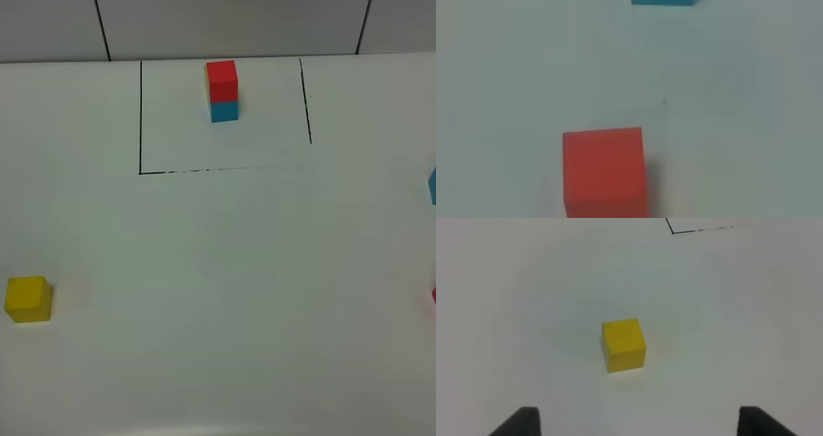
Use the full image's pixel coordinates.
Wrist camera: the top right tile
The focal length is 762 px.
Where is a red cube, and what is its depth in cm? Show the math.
Position in the image: (605, 181)
Endpoints: (563, 186), (647, 179)
Span in the image = sqrt((647 - 563)^2 + (186 - 179)^2) = 84 px
Actual span: about 4.0 cm
Distance = focal length * actual span / span in the image = 762 * 4.0 / 84 = 36.3 cm
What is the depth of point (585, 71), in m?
0.46
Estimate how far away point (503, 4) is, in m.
0.50
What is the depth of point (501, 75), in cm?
46.2
